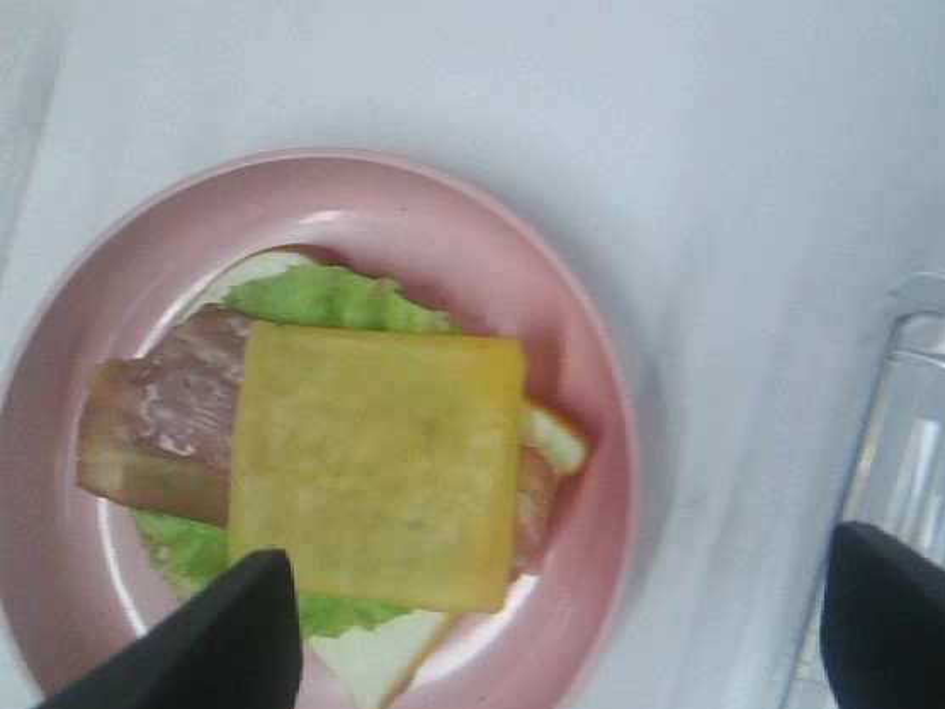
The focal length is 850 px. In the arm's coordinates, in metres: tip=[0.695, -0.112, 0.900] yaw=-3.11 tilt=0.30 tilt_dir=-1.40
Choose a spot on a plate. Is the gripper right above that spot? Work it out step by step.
Plate: at (80, 590)
Going straight down, the gripper lands at: (552, 453)
Gap right in the image ≈ -0.154 m
Gap up in the image ≈ -0.050 m
Image right, in the arm's axes = (cos(yaw), sin(yaw)) = (cos(-3.11), sin(-3.11)) = (-1.000, -0.032)
Image up, in the arm's axes = (-sin(yaw), cos(yaw)) = (0.032, -1.000)
Move = gap right × image right + gap up × image up = -0.154 × (-1.000, -0.032) + (-0.050) × (0.032, -1.000) = (0.152, 0.055) m
Goal = tip + move = (0.695, -0.112) + (0.152, 0.055) = (0.847, -0.057) m
Length of the move = √(0.152² + 0.055²) = 0.162 m
Lined up (within 0.02 m)? 0.162 ≥ 0.02, so no
